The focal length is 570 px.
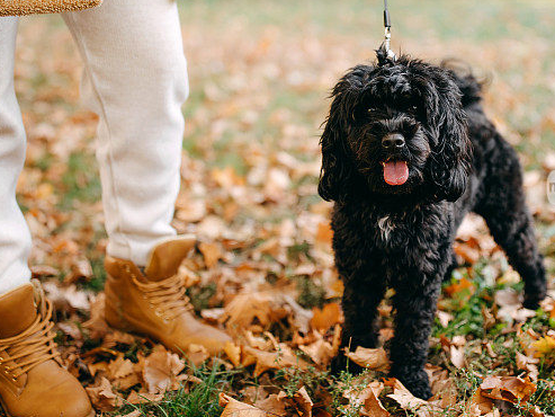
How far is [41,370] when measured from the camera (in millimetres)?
2225

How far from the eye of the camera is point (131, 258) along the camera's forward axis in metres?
2.46

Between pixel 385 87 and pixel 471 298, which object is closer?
pixel 385 87

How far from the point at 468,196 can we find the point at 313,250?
1.14 m

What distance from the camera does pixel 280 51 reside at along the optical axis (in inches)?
336

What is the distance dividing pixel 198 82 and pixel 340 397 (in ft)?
16.8

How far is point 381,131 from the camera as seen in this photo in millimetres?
2020

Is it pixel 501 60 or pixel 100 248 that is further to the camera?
pixel 501 60

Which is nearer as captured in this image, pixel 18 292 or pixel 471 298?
pixel 18 292

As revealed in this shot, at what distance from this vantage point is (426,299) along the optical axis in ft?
7.32

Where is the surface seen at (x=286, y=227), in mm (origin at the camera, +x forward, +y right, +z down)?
(3590, 61, 115)

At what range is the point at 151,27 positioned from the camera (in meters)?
2.08

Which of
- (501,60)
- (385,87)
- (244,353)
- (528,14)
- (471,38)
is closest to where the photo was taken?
(385,87)

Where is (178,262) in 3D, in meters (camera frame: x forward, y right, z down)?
(2.50, -0.41, 0.23)

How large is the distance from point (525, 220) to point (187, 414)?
1.77 metres

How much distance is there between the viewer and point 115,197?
2344mm

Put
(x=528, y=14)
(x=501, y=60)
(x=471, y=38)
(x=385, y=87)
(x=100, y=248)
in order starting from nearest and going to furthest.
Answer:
(x=385, y=87) → (x=100, y=248) → (x=501, y=60) → (x=471, y=38) → (x=528, y=14)

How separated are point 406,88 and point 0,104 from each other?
137cm

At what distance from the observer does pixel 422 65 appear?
212cm

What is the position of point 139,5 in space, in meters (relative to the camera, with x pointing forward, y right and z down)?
(2.04, -0.48, -0.71)

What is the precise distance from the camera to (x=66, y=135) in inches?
197

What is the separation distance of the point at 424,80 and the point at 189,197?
92.3 inches

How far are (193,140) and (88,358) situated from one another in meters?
2.62
